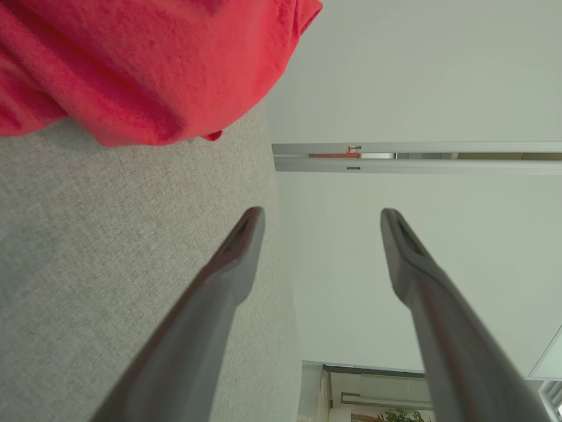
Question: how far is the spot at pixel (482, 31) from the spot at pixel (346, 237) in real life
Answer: 0.602 m

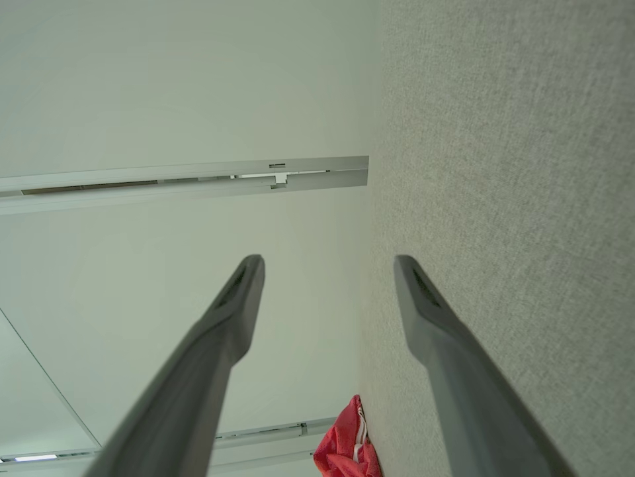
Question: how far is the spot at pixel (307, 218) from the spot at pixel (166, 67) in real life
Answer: 0.437 m

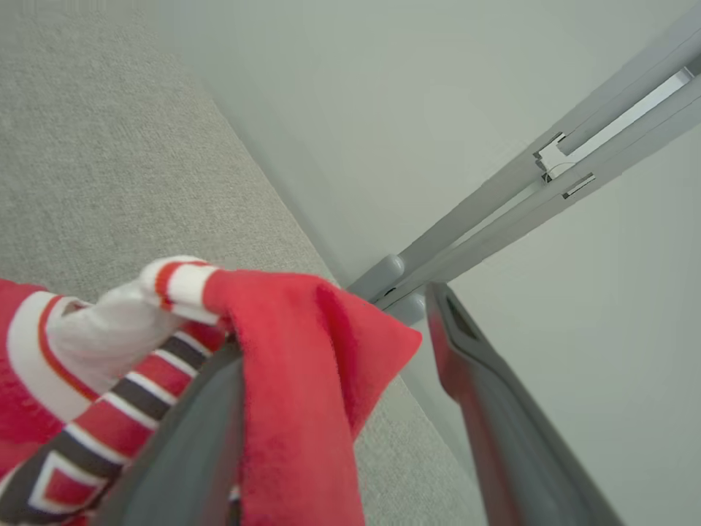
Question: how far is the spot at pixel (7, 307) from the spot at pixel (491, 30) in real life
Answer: 0.477 m

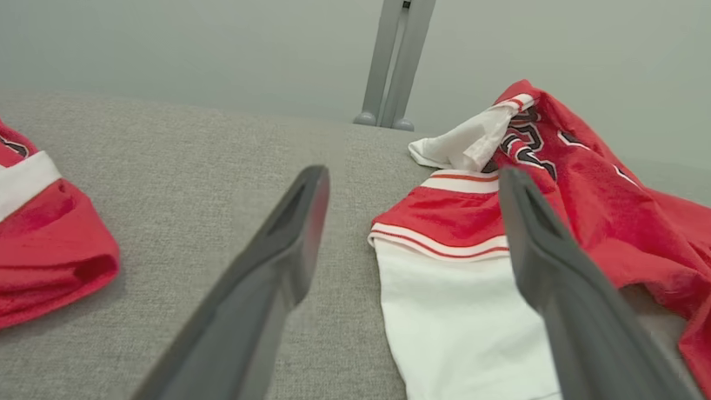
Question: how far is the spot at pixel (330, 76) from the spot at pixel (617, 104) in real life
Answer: 0.576 m

